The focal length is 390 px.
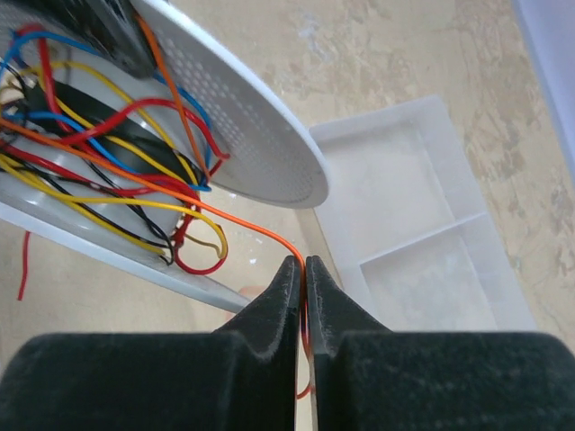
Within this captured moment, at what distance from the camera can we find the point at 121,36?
11.2 centimetres

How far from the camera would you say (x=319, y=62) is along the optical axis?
473 mm

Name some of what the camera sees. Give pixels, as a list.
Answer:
- thin orange cable (222,213)

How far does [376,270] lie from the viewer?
432 mm

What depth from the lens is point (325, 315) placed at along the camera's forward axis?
0.283ft

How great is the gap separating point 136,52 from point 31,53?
0.064m

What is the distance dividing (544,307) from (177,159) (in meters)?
0.509

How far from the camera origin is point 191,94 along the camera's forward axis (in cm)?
14.0

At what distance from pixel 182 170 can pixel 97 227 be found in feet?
0.133

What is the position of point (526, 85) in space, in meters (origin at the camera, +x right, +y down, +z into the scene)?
(0.349, -0.189, 0.552)

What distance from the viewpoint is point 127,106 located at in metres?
0.145

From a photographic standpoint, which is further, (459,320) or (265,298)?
(459,320)

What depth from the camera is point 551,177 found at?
1.726 feet

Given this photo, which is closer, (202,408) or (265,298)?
(202,408)

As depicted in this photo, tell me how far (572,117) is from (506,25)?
0.552 ft

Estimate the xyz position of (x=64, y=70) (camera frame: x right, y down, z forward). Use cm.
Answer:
(-8.1, -5.3, 14.6)

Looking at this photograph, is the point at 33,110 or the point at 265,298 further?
the point at 33,110

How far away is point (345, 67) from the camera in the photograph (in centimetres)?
48.0
